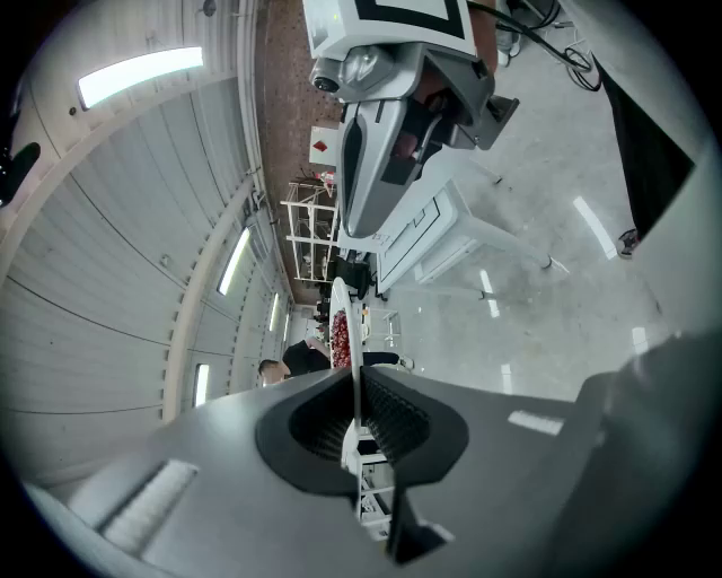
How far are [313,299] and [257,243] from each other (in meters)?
2.62

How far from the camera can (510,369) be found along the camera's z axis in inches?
39.18

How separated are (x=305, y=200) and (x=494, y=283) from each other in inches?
121.05

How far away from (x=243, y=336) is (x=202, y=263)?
2.14 metres

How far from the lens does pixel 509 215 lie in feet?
2.94

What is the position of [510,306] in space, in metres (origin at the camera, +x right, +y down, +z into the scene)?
(1.201, 0.156, 1.086)

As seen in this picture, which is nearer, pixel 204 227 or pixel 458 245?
pixel 458 245

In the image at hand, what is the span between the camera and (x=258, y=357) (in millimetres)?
4351

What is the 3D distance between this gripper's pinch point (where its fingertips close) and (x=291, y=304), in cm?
572.1

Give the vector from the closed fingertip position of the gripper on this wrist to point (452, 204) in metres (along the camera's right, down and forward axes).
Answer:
(0.308, -0.328, 0.388)

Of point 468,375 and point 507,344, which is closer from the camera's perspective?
point 507,344

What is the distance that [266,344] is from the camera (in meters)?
4.55

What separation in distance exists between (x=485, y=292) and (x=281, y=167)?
3.63 metres

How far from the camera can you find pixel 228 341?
2.79 metres

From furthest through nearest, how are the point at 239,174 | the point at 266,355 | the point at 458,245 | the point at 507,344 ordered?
the point at 266,355 → the point at 239,174 → the point at 507,344 → the point at 458,245

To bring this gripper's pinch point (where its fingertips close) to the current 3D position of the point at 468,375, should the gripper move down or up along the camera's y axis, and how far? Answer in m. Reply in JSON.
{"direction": "down", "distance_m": 0.818}

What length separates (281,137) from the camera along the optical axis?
2.10m

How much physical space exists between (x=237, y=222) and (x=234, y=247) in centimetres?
73.2

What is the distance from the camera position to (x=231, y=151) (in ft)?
6.33

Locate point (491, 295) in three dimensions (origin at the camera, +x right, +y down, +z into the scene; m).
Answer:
(1.170, 0.074, 1.286)

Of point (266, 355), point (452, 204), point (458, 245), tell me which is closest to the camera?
point (452, 204)

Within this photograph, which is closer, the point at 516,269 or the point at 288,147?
the point at 516,269

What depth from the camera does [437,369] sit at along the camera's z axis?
6.083 feet

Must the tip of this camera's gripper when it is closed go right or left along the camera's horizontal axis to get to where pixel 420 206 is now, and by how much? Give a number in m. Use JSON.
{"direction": "right", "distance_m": 0.233}

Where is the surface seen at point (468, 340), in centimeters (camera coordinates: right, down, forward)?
(108.7, 52.9, 147.7)

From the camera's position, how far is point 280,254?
4701 mm

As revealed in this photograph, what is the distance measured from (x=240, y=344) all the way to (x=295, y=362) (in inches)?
100.34
